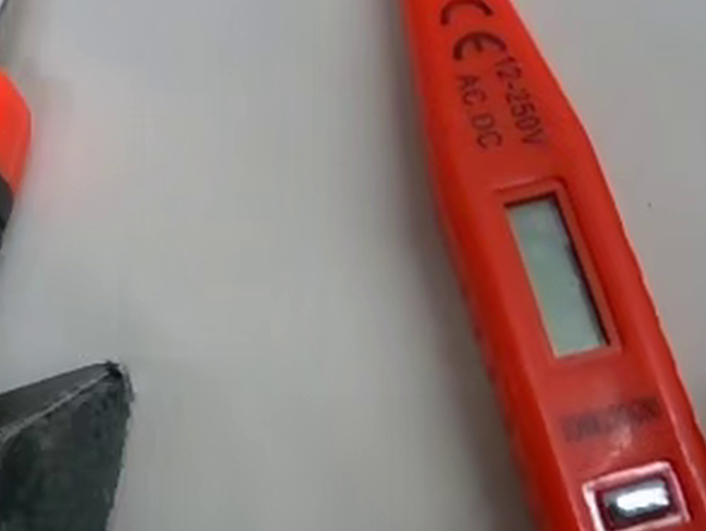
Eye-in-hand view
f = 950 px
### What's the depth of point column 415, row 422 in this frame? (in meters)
I'd estimate 0.095 meters.

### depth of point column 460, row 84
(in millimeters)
About 99 millimeters from the camera.

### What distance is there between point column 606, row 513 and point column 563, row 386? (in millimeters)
12 millimeters or so.

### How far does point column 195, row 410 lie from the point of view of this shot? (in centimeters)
10.0 centimeters, roughly.

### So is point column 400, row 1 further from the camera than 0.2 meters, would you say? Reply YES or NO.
NO.

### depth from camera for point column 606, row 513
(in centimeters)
Somewhere near 8.1 centimeters.

